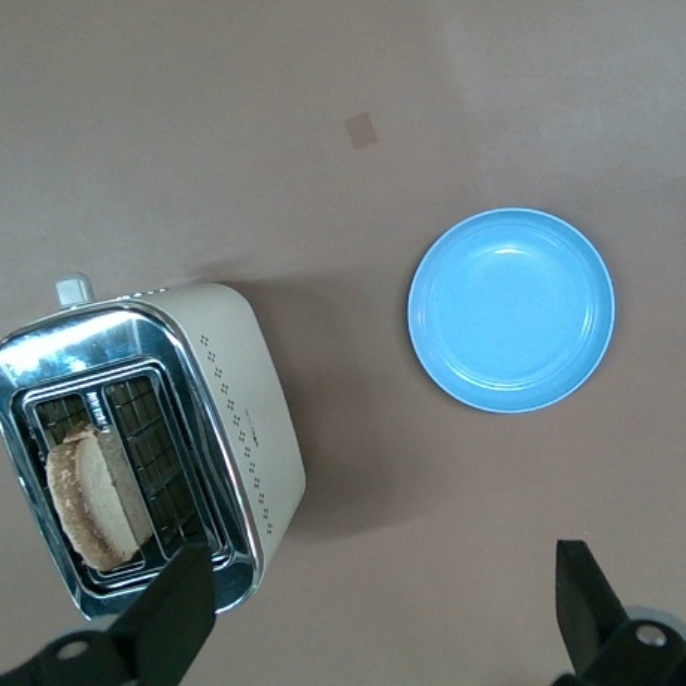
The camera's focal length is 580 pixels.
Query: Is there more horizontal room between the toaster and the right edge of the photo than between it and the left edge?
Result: Yes.
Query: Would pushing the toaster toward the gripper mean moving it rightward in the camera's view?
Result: Yes.
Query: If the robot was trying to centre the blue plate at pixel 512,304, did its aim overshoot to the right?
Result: No.
